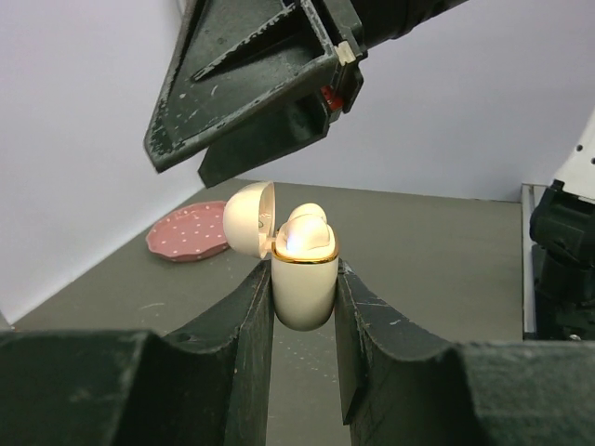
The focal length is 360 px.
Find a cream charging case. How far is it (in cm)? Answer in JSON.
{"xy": [304, 246], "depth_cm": 11.3}
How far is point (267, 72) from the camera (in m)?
0.135
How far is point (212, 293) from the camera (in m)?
0.570
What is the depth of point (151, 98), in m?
0.789
